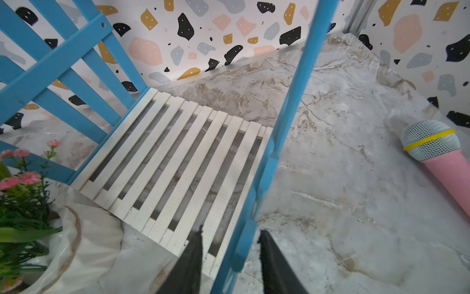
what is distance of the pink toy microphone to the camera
22.5 centimetres.
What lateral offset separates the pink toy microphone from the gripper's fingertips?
25.6 centimetres right.
